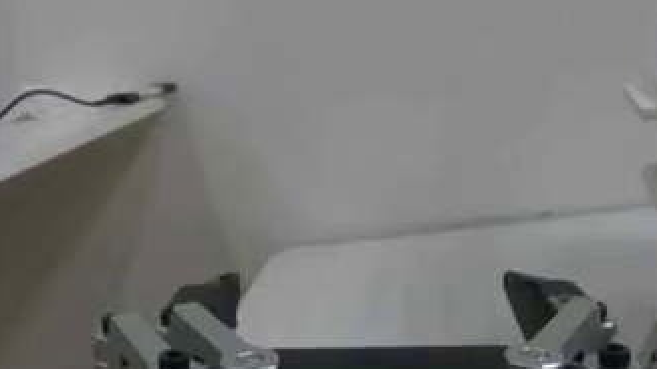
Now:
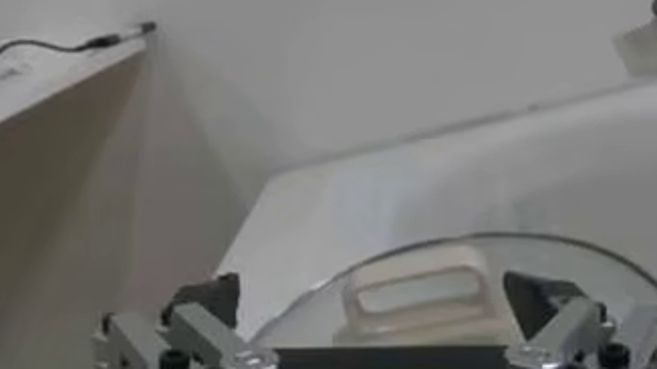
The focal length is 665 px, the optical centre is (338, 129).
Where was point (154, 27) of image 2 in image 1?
[175, 88]
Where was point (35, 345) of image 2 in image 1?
out of view
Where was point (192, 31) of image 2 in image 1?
[213, 96]
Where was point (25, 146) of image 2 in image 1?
[29, 189]
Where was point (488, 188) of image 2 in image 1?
[497, 297]
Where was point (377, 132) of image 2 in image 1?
[386, 218]
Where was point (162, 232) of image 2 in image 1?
[155, 293]
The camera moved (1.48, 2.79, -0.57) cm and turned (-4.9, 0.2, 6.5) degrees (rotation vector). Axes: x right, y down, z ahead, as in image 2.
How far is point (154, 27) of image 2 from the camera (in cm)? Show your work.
Match in image 1: (175, 88)
Lens distortion: small
Corrected for the turn = (175, 88) rotated by (4.9, -0.2, -6.5) degrees = (164, 50)
Parallax in y = 50 - 27 = 23 px
Pixels from centre = 50 - 129 = -79 px
Depth = (focal length × move down - pixels from centre × move ahead) / parallax = (665 × 2.79 - (-79) × (-0.57)) / 23 = (1855.35 - 45.03) / 23 = 1810.32 / 23 = 78.7 cm
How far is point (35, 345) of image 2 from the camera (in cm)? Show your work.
Match in image 1: out of view, so can't triangulate
Depth by eye ≈ 97.0 cm
